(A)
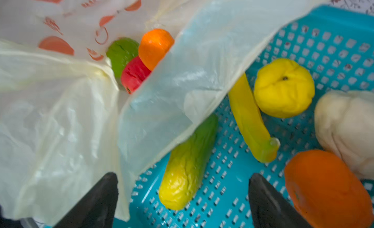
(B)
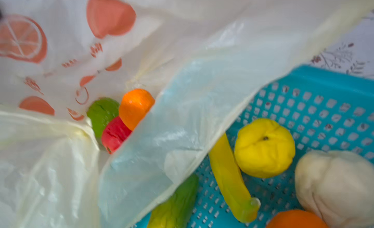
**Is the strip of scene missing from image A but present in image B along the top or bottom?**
top

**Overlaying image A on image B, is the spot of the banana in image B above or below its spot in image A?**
below

